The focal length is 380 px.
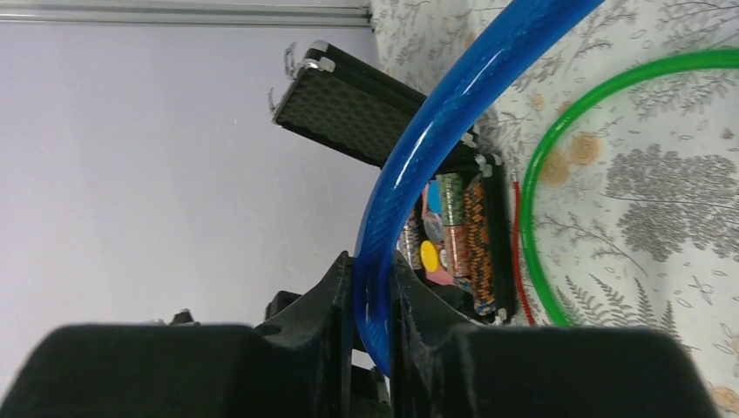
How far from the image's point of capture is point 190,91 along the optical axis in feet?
2.245

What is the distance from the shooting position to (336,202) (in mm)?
782

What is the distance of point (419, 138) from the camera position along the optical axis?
103 mm

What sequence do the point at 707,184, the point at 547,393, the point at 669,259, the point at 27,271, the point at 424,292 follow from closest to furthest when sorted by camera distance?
the point at 547,393, the point at 424,292, the point at 707,184, the point at 669,259, the point at 27,271

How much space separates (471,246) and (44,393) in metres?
0.453

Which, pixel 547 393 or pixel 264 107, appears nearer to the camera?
pixel 547 393

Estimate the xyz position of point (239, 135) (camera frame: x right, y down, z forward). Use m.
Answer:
(-0.254, -0.148, 0.715)

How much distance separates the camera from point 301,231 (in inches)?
29.79

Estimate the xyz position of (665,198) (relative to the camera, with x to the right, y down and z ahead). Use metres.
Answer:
(0.221, -0.011, 0.282)

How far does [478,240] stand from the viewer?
1.472 ft

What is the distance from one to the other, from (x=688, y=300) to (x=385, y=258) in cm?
28.2

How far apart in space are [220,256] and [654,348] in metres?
0.743

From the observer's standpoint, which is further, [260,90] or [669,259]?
[260,90]

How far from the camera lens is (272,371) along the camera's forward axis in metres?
0.041

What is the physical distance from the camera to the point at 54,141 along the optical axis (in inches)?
24.20

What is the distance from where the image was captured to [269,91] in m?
0.733

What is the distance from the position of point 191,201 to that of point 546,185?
0.593 m

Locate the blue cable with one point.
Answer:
[437,131]
